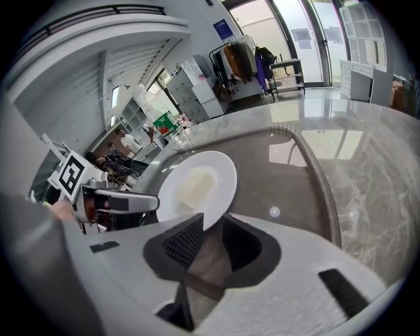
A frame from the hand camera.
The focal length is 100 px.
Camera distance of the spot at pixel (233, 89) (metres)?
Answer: 2.014 m
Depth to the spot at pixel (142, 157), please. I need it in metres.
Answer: 2.166 m
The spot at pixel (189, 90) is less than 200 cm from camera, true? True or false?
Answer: false
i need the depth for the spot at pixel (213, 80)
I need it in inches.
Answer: 80.2 in
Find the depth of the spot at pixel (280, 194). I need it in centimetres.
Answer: 10.0 cm
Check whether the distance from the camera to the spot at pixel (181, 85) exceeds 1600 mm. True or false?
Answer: true
